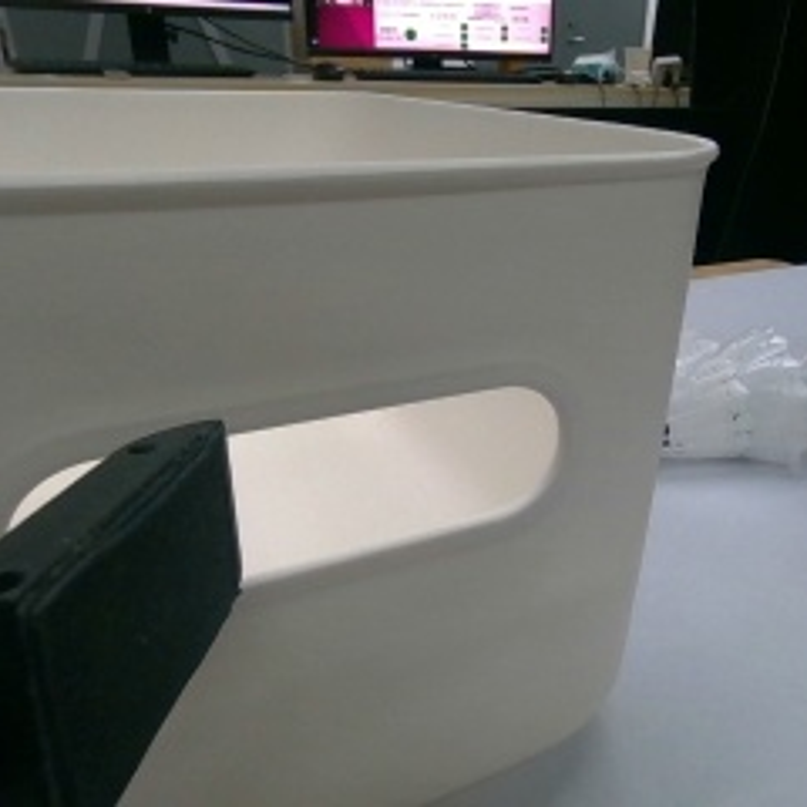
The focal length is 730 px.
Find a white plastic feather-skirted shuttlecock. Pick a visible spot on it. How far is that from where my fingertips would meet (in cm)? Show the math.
Where the fingertips would meet: at (557, 451), depth ≈ 11.4 cm
White plastic feather-skirted shuttlecock: at (768, 401), depth ≈ 31.5 cm
Ahead = object depth − fingertip depth = 31.5 − 11.4 = 20.1 cm
Right of the fingertips ≈ 10.9 cm
Down from the fingertips ≈ -0.8 cm
Straight-line distance = √(ahead² + right² + down²) = √(20.1² + 10.9² + (-0.8)²) = 22.9 cm
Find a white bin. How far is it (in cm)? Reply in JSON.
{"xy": [95, 263], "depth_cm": 8.9}
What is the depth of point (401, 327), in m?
0.113
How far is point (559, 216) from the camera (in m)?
0.119
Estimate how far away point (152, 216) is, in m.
0.090
